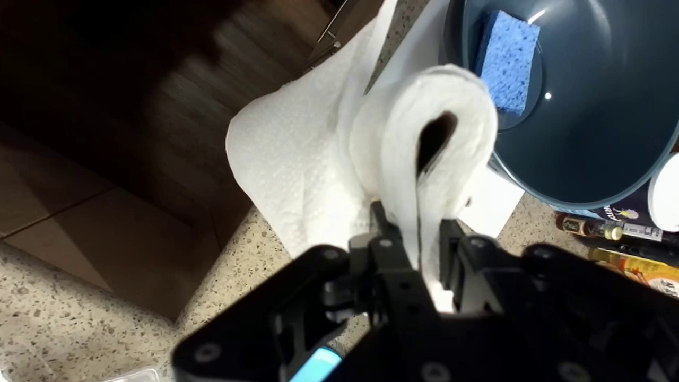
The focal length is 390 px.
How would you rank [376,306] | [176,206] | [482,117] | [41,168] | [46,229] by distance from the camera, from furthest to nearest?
[176,206] > [41,168] > [46,229] > [482,117] > [376,306]

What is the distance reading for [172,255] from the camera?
0.705 metres

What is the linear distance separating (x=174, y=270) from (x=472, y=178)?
58.5 centimetres

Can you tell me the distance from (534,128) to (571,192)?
11.4 centimetres

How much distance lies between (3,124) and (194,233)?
50.9cm

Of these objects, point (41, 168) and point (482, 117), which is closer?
point (482, 117)

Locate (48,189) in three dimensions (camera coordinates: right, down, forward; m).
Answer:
(-0.488, -0.003, 0.647)

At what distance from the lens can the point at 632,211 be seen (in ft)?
1.404

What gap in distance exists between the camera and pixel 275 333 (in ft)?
0.298

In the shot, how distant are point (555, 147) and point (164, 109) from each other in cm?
101.2

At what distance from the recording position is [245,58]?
1173mm

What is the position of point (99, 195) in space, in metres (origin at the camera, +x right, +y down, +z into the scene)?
(-0.500, 0.008, 0.802)

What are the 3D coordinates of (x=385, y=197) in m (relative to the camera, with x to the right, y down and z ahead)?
(0.018, 0.002, 0.158)

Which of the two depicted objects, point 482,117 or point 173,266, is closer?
point 482,117

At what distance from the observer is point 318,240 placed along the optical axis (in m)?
0.198

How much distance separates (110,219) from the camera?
686 millimetres

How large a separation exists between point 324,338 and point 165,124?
1.135 metres

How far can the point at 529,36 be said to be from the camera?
451 mm

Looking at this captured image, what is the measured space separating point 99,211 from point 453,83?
725 millimetres

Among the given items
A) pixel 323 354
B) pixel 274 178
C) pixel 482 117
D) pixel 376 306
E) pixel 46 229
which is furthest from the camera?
pixel 46 229

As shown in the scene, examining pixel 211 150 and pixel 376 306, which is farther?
pixel 211 150

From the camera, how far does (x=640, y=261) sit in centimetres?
50.4

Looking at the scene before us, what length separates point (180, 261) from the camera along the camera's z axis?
27.33 inches
